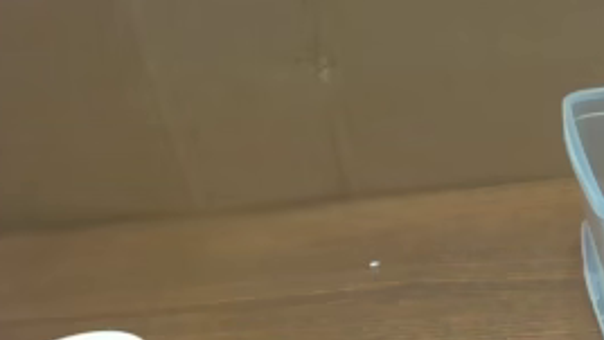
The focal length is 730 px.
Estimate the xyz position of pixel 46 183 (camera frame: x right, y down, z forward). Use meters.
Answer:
(-0.233, 0.014, 0.733)

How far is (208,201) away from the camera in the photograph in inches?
27.44

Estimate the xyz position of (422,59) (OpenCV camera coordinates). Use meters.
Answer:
(0.099, -0.089, 0.590)

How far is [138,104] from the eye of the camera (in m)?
0.672

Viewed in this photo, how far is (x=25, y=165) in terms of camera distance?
2.392ft

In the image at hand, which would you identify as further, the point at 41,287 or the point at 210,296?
the point at 41,287

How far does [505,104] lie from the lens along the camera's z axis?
58.8cm

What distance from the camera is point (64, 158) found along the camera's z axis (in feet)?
2.349

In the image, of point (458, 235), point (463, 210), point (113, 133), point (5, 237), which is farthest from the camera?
point (5, 237)

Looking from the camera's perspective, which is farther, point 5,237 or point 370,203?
point 5,237

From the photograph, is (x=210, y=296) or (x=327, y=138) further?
(x=327, y=138)

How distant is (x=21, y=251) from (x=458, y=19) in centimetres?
45.0

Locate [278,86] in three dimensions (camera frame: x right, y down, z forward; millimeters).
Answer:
(-17, -69, 631)

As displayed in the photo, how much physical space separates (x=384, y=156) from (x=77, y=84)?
27.2 centimetres

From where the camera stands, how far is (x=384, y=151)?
2.075 ft

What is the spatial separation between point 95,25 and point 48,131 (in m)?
0.117

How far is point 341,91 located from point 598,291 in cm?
28.1

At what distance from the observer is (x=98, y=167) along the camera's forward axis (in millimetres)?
710

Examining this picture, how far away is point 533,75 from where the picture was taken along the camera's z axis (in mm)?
572

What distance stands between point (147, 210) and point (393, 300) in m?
0.314

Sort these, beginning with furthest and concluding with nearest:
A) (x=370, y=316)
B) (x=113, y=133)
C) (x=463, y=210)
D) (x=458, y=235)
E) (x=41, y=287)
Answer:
1. (x=113, y=133)
2. (x=41, y=287)
3. (x=463, y=210)
4. (x=458, y=235)
5. (x=370, y=316)

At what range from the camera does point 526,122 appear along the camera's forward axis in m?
0.590

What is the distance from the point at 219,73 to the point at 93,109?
0.410 feet
